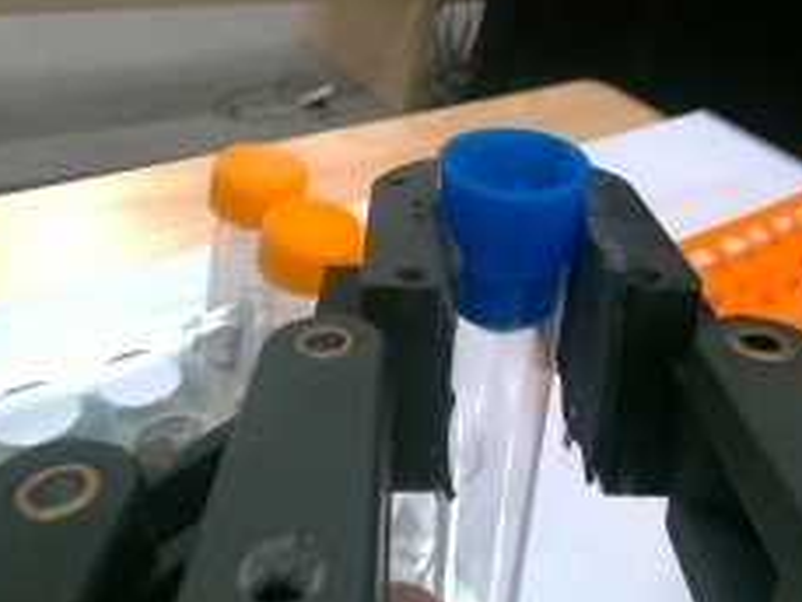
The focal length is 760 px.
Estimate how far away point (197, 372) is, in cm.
18.5
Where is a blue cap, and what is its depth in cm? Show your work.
Position in the image: (516, 260)
Edges: (450, 231), (579, 231)
Size in pixels = 579 − 450 = 129 px
Actual size ≈ 1.6 cm
Distance from the camera = focal length × actual size ÷ size in pixels = 760 × 1.6 ÷ 129 = 9.4 cm
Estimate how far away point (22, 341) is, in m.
0.276
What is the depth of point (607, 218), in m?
0.095
